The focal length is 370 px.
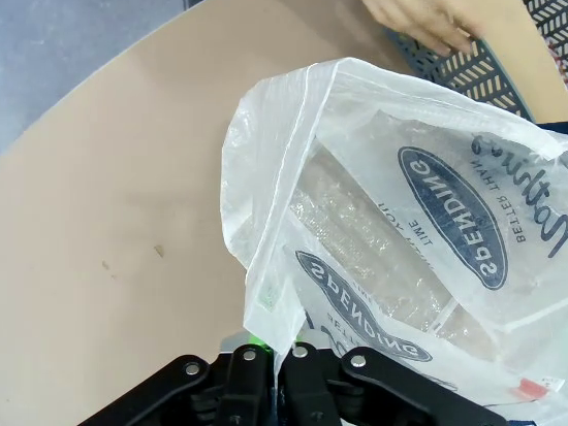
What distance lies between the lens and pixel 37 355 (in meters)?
0.338

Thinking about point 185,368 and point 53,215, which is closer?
point 185,368

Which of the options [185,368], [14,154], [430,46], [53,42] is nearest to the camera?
[185,368]

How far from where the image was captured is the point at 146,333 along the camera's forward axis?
35.0cm

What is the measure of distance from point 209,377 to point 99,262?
0.295m

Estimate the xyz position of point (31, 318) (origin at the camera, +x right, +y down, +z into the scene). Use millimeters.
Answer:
(-279, 117, 337)

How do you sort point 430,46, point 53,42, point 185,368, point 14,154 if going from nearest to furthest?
1. point 185,368
2. point 430,46
3. point 14,154
4. point 53,42

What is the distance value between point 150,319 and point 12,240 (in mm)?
179

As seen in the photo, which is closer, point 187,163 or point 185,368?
point 185,368

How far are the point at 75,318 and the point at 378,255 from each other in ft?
1.042

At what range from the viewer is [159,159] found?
34.6 centimetres

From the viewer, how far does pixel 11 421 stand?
1.097 feet

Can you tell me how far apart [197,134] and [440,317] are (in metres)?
0.299

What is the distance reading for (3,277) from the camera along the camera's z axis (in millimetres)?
332

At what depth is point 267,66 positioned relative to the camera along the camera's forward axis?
353 mm

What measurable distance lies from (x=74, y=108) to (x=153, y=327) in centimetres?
23.9

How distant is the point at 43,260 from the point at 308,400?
0.361m

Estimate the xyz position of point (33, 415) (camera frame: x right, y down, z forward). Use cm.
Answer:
(-30.8, 24.9, 33.8)

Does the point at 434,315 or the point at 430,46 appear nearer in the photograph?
the point at 430,46

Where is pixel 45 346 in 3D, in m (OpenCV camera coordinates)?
(-0.264, 0.148, 0.339)

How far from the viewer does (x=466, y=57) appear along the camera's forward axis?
0.270m

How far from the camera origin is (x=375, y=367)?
0.322 feet

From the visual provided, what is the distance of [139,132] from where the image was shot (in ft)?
1.127
